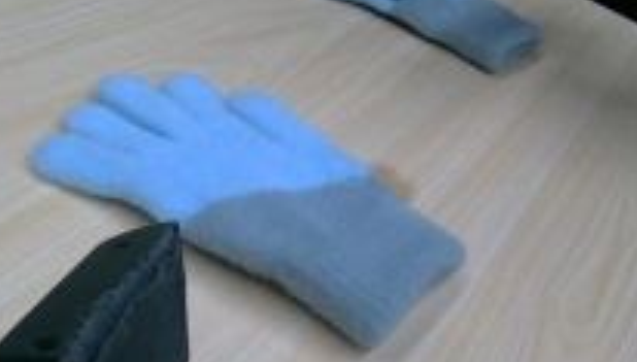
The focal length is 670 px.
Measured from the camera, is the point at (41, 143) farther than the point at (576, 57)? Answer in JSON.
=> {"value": false}
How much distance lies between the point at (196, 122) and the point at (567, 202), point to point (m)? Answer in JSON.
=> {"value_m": 0.150}
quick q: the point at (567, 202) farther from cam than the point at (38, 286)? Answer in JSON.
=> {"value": true}
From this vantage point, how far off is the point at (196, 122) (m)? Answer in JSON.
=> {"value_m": 0.235}
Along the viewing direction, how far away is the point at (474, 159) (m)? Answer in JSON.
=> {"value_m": 0.277}
